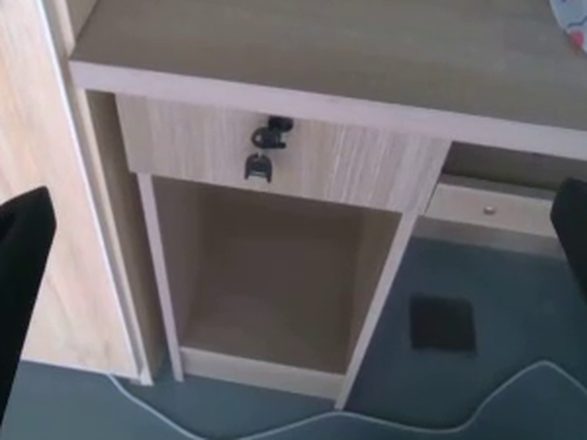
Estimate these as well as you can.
closest between the spot at pixel column 190, row 351 and the spot at pixel column 235, row 204: spot at pixel column 190, row 351
the spot at pixel column 454, row 40 depth value (inches): 23.1
the spot at pixel column 476, row 319 vs the spot at pixel column 441, row 194 closest: spot at pixel column 441, row 194
the spot at pixel column 392, row 397 camera distance (inches): 44.7
the spot at pixel column 317, row 280 depth (inches): 43.3
estimated 3D distance, the spot at pixel column 190, row 351 to the spot at pixel column 476, row 319 (inches): 21.9
